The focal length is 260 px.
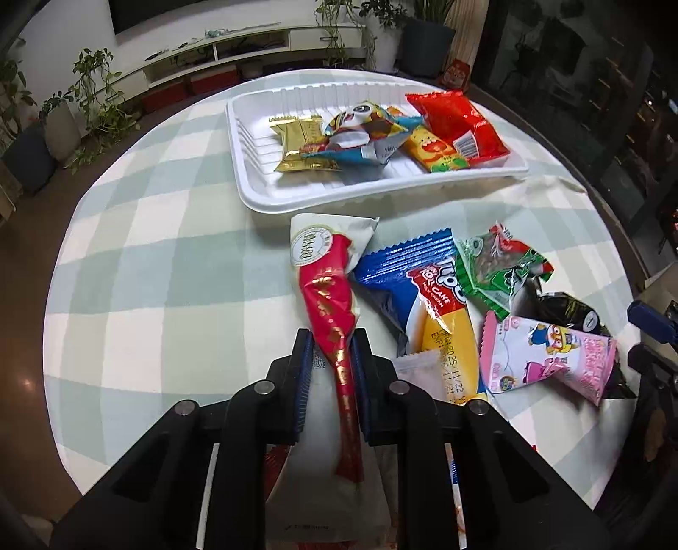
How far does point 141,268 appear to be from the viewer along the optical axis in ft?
0.500

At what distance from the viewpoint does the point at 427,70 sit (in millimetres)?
1527

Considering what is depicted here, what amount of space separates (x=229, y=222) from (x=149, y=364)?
11.2 centimetres

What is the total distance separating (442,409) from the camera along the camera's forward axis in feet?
0.230

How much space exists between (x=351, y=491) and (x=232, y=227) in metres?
0.179

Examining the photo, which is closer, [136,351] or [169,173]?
[136,351]

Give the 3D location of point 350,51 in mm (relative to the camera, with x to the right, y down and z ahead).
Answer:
(139, -1576, 1376)

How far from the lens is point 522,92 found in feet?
4.743

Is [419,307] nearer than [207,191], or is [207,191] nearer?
[419,307]

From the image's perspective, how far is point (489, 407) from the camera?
2.42 inches

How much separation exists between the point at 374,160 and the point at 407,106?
7.48 inches

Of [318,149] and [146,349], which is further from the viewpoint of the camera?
[318,149]

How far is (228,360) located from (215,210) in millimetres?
113

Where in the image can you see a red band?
(329,292)

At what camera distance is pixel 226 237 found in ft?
0.554

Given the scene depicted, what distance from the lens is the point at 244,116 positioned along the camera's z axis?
22.7 cm

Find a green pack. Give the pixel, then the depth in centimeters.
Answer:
(500, 267), 14.7 centimeters

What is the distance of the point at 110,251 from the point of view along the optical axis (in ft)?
0.520

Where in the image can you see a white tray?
(254, 178)

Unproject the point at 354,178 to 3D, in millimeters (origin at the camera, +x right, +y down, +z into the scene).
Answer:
(18, -73, 195)
